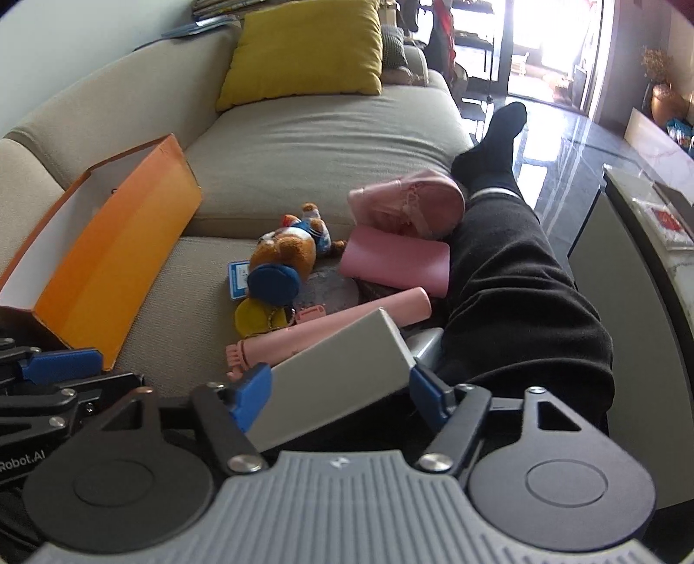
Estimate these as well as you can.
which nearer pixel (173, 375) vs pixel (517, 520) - pixel (517, 520)
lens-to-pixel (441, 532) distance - 39 millimetres
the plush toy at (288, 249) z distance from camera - 230 millimetres
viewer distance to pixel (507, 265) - 223 millimetres
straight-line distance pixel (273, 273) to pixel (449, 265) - 142 millimetres
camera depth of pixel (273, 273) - 227 millimetres
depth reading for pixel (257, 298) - 243 millimetres
